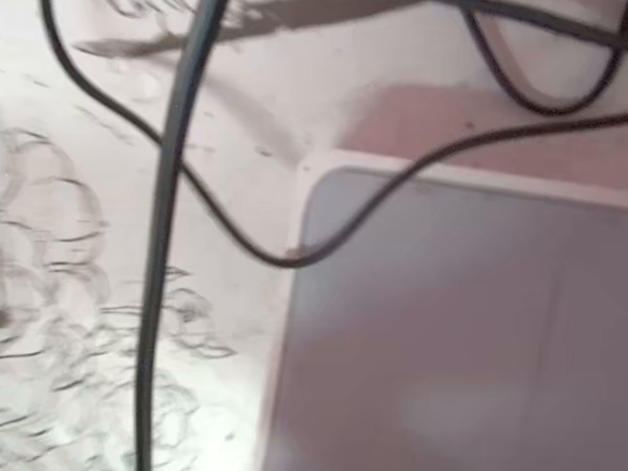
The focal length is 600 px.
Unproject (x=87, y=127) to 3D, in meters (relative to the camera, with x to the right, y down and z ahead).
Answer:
(-0.060, -0.027, 0.147)

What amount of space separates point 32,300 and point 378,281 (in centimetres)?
9.8

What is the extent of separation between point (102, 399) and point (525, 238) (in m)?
0.107

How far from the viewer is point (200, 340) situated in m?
0.145

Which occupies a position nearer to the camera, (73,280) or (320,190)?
(320,190)

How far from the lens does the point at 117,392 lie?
0.151m

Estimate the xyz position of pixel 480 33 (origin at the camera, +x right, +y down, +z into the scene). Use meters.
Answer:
(0.030, -0.037, 0.126)

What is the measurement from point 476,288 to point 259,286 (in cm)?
5.0

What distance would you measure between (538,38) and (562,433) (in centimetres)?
6.7

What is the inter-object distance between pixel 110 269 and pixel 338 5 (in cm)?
8.1

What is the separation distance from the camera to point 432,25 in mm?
129

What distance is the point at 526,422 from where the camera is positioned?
11.1cm

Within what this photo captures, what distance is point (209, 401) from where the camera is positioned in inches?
5.76

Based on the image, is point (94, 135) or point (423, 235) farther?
point (94, 135)

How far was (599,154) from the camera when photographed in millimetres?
126

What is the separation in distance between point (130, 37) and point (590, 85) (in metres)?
0.098

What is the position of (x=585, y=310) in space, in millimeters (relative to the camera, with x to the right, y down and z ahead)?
(40, 11, 108)

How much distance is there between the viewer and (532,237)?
0.109 metres

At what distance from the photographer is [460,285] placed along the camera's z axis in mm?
111

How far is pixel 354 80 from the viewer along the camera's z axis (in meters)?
0.133
